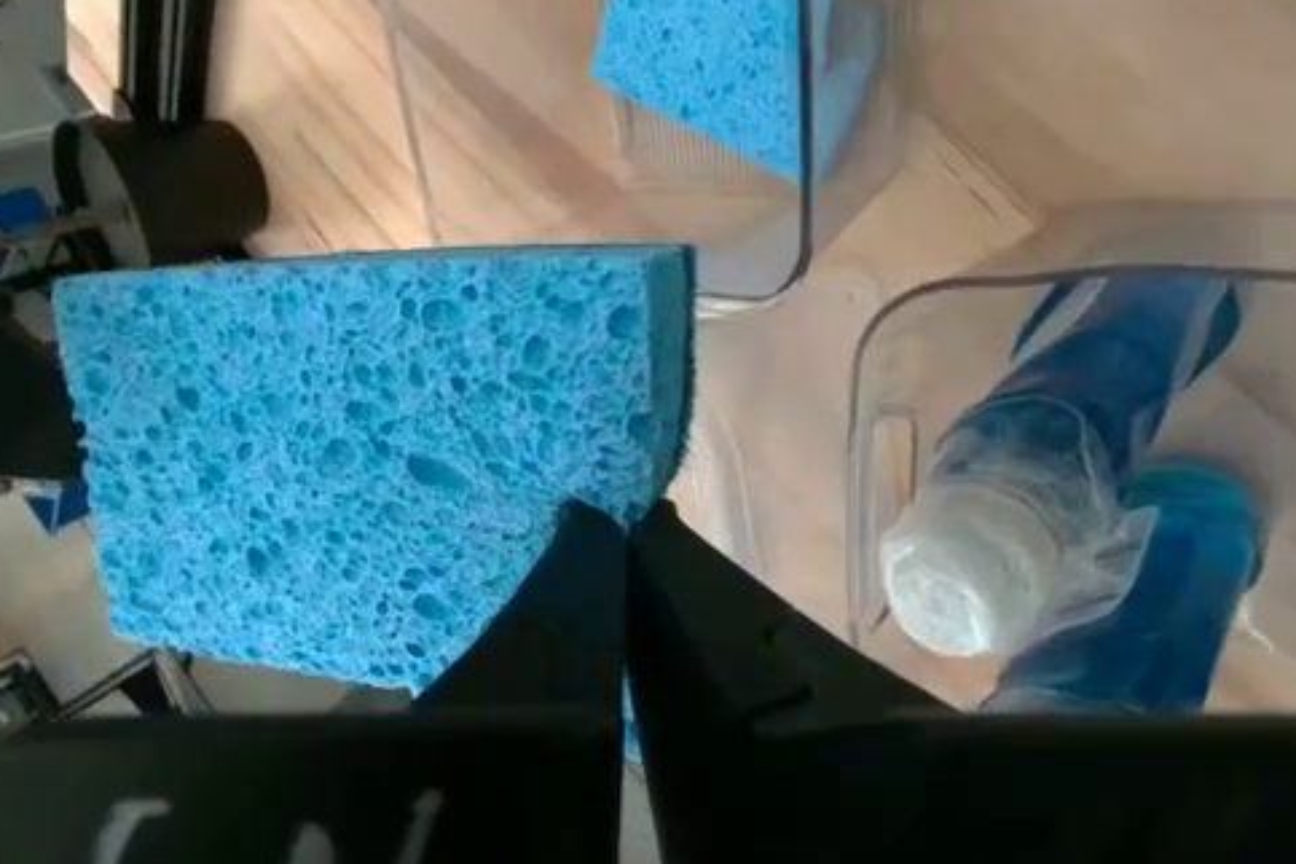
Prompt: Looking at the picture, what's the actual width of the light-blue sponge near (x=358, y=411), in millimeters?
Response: 59 millimetres

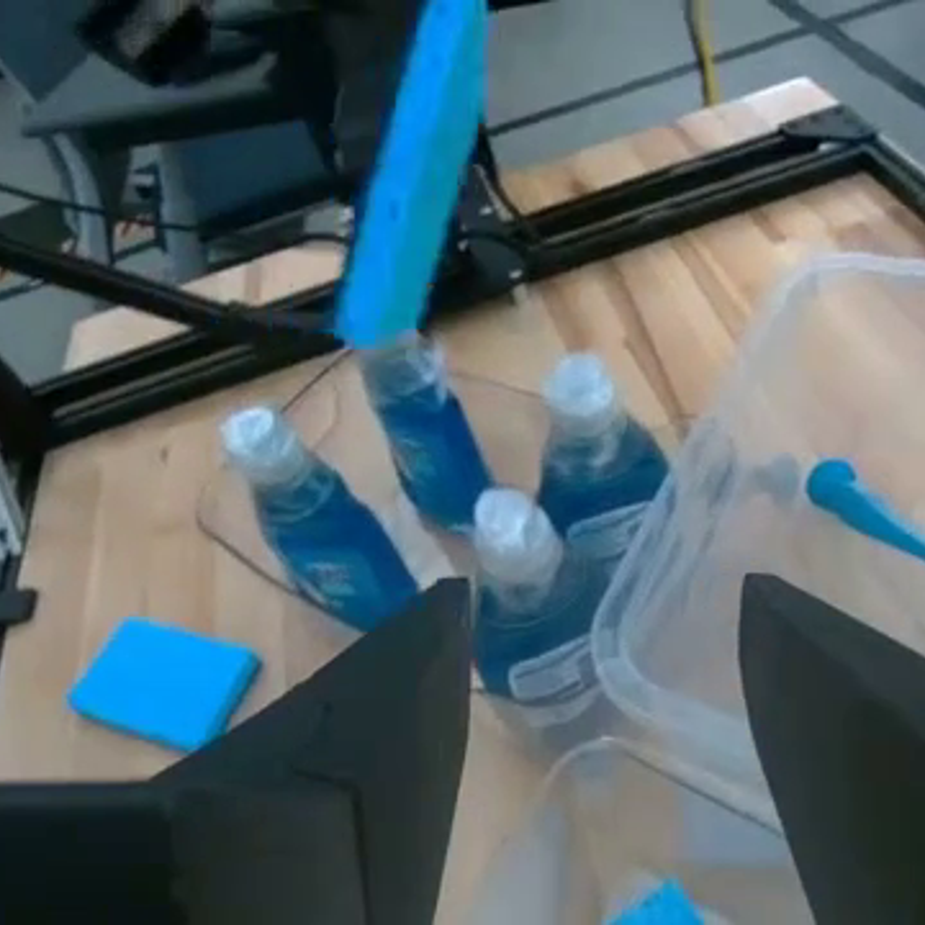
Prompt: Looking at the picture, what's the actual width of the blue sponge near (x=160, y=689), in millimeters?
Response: 64 millimetres

